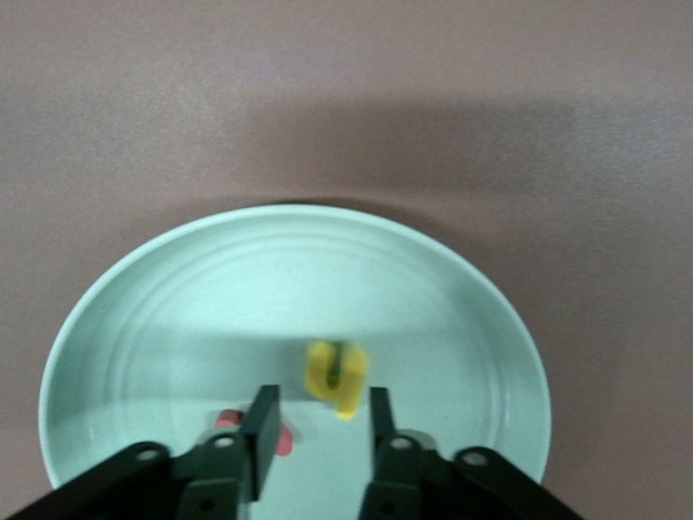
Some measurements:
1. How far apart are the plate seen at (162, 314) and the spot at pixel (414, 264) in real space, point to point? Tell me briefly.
Roughly 10.3 cm in a straight line.
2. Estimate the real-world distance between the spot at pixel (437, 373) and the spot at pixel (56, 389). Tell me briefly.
Roughly 15.1 cm.
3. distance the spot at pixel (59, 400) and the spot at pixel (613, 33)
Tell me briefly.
My estimate is 24.8 cm.
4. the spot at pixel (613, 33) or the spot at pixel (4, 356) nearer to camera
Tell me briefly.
It's the spot at pixel (613, 33).
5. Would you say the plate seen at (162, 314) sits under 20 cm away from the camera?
yes
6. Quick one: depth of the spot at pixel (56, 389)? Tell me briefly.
Roughly 15.7 cm.
